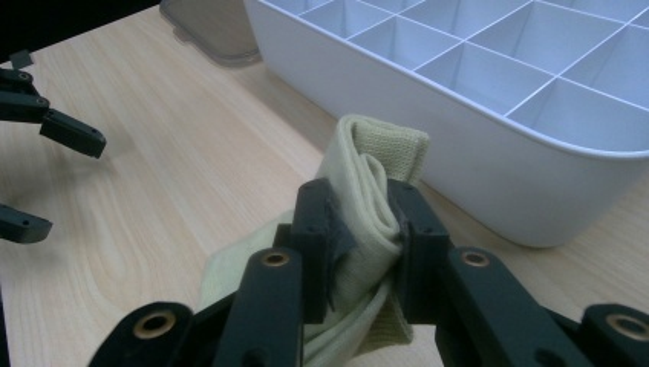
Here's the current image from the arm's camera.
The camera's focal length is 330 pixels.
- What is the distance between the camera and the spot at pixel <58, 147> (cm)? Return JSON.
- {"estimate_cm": 29}
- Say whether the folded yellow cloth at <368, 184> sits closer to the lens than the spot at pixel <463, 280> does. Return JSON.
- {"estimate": false}
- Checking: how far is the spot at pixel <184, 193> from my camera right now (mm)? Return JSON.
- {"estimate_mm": 240}
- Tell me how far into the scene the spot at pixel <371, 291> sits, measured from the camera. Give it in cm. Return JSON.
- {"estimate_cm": 9}
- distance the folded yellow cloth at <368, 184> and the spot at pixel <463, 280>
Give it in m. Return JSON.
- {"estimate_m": 0.04}
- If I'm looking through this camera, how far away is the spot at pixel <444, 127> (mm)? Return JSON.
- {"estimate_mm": 166}
